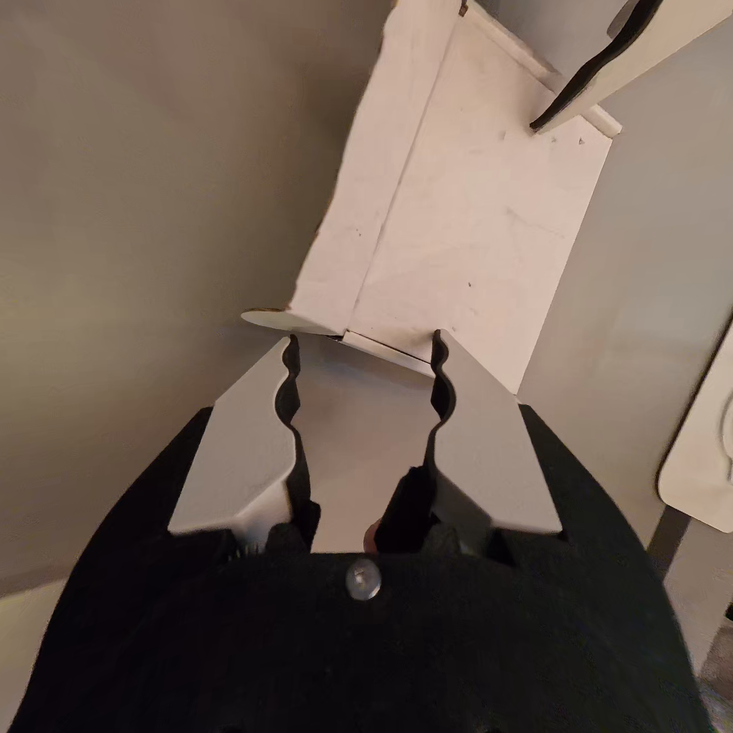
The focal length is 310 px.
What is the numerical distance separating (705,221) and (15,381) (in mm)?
494

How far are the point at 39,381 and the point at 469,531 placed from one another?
20.3 cm

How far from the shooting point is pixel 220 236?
0.164 meters

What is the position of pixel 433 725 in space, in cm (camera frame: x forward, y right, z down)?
(3.7, 0.8, 4.3)

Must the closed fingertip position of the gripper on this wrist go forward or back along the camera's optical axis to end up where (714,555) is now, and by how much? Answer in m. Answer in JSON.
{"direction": "forward", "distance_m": 0.187}

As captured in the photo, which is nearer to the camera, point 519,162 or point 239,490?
point 239,490

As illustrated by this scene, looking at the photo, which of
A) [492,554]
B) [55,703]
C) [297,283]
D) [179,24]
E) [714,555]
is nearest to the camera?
[55,703]

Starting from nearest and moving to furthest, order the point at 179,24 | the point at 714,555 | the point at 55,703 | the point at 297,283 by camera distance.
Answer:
1. the point at 55,703
2. the point at 297,283
3. the point at 179,24
4. the point at 714,555

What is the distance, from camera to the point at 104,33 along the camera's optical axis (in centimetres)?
14.0

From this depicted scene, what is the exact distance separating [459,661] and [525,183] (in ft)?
0.603

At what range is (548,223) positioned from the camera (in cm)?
15.9

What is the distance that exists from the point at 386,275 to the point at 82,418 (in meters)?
0.170

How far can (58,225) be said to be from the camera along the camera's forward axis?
0.474ft

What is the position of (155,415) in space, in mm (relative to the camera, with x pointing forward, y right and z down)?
(167, -115, 27)

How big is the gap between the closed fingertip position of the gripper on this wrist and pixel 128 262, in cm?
12.5

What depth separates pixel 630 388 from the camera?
26.8cm

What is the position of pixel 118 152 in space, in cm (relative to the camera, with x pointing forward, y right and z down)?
(14.7, -11.8, -10.2)

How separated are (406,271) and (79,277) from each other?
15.8 cm

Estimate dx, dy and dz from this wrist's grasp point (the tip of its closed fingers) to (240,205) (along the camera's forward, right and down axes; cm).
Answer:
(1.2, -6.8, -7.1)

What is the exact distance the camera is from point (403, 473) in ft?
0.707

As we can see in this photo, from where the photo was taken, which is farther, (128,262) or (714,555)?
(714,555)

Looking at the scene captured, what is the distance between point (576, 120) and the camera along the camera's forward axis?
156 mm

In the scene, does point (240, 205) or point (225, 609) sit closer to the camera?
point (225, 609)

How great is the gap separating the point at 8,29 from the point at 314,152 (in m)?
0.132

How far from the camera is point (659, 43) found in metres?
0.119

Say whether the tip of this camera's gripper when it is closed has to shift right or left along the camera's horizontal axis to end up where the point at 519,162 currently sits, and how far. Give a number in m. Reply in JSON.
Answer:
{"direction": "right", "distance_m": 0.074}

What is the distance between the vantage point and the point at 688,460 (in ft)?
0.979
